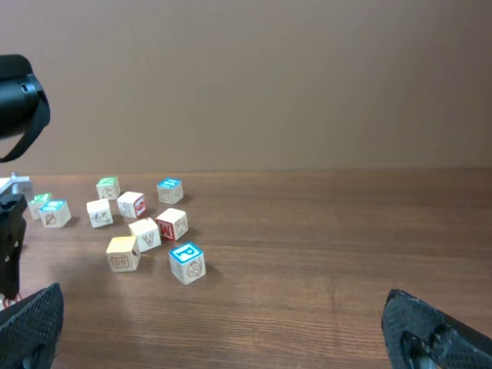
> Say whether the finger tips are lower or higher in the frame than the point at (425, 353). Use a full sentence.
In the frame, the finger tips appear higher than the point at (425, 353).
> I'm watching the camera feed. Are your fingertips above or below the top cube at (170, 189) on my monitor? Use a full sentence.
In the camera image, the fingertips are below the top cube at (170, 189).
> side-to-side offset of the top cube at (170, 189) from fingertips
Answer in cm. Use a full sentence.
Lining my fingers up with the top cube at (170, 189) takes a sideways move of 8.6 centimeters to the left.
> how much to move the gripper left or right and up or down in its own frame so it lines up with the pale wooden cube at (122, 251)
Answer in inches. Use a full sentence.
To line the gripper up with the pale wooden cube at (122, 251) in its own frame, it should move 4.7 inches to the left and 6.3 inches down.
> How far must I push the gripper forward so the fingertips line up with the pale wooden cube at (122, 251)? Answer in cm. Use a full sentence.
Along where the gripper points, the separation between its tips and the pale wooden cube at (122, 251) is 24.4 centimeters.
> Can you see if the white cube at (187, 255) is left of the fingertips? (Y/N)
Y
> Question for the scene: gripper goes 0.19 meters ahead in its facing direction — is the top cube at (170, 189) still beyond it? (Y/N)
Y
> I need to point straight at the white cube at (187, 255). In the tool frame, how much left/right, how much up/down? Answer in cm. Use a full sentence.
To center the white cube at (187, 255) on the tool axis, the gripper moves 4.2 centimeters to the left and 15.4 centimeters down.
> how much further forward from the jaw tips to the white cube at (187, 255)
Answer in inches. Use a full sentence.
Measured along the approach axis, the fingertips are short of the white cube at (187, 255) by 9.0 inches.
